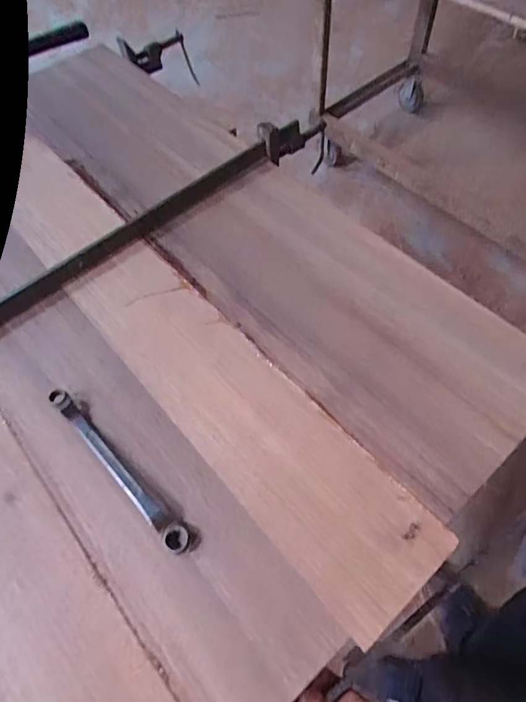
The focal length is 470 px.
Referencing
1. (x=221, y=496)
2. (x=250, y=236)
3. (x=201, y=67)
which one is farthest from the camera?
(x=201, y=67)

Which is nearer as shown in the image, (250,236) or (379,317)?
(379,317)

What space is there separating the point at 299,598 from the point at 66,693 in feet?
0.60

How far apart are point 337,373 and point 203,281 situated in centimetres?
18.3

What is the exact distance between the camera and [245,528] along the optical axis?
0.39 metres

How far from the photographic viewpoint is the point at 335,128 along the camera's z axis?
141.1cm

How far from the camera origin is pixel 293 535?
38.6 centimetres

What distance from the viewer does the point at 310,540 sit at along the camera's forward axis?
0.38 meters

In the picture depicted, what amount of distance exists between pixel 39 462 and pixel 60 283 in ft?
0.67

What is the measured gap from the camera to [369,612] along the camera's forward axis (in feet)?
1.16

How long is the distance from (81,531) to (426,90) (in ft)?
6.30

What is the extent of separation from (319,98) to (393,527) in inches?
55.19

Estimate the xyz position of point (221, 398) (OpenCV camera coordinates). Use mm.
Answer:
(-40, 46, 453)

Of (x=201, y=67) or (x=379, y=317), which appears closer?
(x=379, y=317)

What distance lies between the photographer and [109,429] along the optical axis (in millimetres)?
443

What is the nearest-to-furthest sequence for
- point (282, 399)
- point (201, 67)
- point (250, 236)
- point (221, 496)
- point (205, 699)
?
point (205, 699), point (221, 496), point (282, 399), point (250, 236), point (201, 67)

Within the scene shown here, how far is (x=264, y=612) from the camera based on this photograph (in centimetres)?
36.6

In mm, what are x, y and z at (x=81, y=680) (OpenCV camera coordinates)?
(-135, 244, 348)

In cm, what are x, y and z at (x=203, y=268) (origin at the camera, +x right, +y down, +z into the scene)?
(-6.7, -9.4, 53.4)

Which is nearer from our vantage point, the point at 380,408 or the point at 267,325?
the point at 380,408

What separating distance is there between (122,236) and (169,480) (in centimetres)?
29.9

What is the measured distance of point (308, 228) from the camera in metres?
0.56

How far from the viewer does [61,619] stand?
368 millimetres
